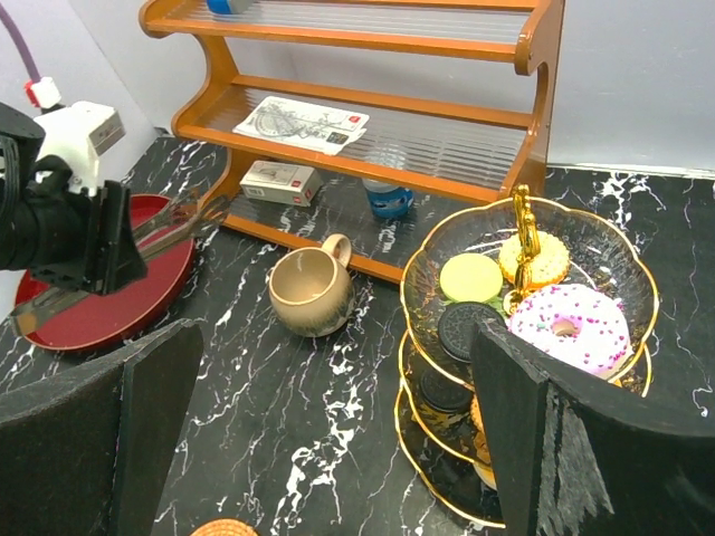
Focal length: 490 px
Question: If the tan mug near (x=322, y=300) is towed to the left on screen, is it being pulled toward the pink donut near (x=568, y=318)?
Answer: no

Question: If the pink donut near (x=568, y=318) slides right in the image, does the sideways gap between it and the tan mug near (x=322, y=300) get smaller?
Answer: no

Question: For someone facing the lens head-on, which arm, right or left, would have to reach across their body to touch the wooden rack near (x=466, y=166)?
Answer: right

